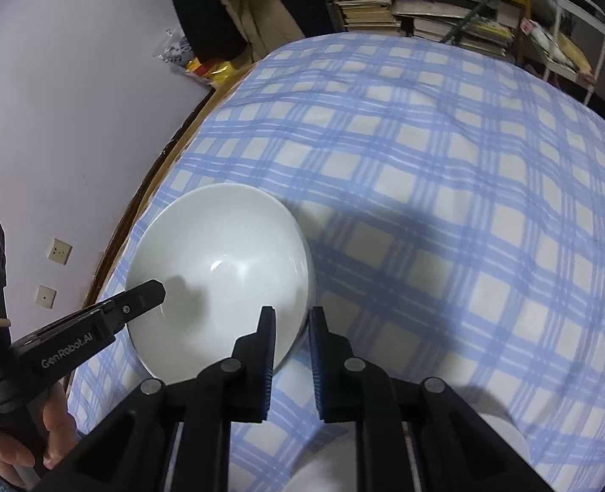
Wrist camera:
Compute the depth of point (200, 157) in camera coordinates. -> Approx. 307 mm.
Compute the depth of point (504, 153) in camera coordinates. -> Approx. 173 mm.
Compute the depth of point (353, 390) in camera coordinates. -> Approx. 69 mm.
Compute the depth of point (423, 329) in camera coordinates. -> Approx. 160 mm.
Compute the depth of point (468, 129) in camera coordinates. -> Approx. 195 mm.
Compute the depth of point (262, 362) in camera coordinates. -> Approx. 81 mm.
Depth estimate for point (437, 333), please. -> Approx. 155 mm.
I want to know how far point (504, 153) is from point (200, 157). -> Approx. 342 mm.
